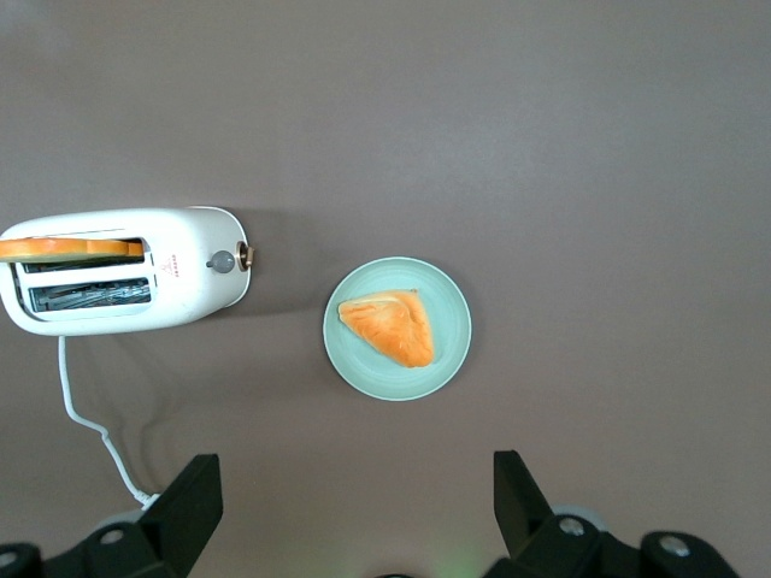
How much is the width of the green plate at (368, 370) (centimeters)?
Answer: 20.0 centimeters.
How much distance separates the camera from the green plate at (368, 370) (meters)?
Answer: 0.648 meters.
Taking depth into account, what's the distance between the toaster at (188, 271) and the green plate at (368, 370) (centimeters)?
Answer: 27.9 centimeters.
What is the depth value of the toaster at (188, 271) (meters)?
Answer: 0.477 meters.
